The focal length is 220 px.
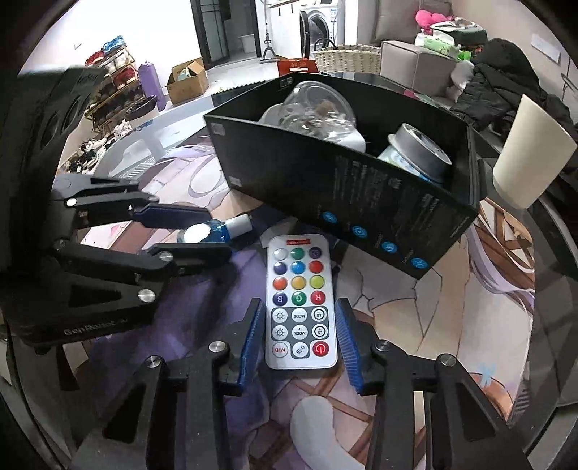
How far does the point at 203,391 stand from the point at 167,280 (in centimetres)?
6.5

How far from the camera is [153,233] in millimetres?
164

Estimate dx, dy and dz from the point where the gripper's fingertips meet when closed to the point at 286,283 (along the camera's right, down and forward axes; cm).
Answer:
(-0.9, -1.7, 0.2)

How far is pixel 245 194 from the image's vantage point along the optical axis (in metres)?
0.178

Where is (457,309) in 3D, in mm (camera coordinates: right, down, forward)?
(108, 40, 120)

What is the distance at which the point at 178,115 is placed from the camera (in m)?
0.340

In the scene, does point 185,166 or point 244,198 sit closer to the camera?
point 244,198

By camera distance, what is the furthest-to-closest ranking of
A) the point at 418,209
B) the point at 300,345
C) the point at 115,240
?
the point at 115,240 → the point at 300,345 → the point at 418,209

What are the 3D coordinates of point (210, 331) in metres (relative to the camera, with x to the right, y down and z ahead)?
(-0.055, 0.050, 0.123)

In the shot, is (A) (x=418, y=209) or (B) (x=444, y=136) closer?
(A) (x=418, y=209)

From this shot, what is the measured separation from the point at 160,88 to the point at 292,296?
2384 mm

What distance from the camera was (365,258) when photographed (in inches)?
5.65

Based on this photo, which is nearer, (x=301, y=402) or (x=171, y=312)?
(x=301, y=402)

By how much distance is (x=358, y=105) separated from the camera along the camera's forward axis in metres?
0.166

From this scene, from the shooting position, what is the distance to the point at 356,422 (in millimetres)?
93

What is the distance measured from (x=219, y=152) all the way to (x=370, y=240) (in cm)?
12.5

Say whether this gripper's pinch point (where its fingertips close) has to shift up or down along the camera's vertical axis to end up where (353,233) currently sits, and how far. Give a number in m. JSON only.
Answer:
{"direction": "up", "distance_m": 0.048}

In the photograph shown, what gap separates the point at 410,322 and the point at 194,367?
0.119 m

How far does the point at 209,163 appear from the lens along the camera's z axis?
20.6 cm

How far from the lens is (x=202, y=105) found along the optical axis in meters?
0.344

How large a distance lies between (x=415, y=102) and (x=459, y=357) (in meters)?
0.194

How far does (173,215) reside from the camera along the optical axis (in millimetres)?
134

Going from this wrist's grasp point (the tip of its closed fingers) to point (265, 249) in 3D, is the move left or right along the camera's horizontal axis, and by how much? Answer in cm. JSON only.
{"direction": "left", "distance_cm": 2.4}

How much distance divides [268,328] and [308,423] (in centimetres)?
6.1

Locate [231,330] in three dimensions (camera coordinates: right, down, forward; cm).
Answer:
(-3.0, 3.5, 9.1)

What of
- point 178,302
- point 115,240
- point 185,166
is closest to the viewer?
point 178,302

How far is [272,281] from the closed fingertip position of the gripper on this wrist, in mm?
25
